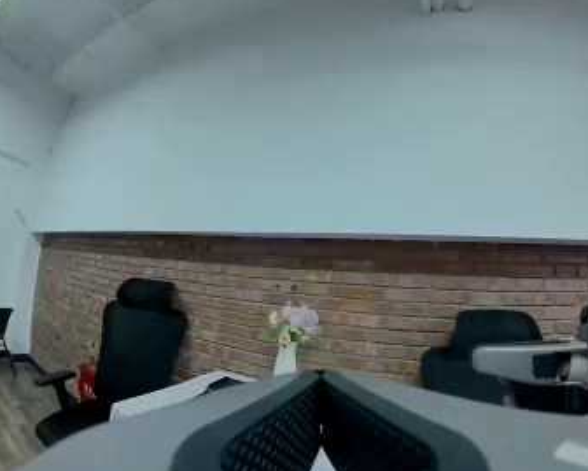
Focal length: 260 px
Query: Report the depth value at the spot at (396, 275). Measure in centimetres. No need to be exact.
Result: 103 centimetres or so.
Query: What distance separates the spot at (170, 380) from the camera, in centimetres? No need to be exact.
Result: Close to 130 centimetres.
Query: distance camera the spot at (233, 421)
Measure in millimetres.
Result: 68 millimetres from the camera.
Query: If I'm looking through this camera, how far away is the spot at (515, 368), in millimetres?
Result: The depth is 157 millimetres.
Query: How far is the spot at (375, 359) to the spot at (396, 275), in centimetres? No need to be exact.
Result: roughly 36 centimetres
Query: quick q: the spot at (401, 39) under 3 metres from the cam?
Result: Yes.
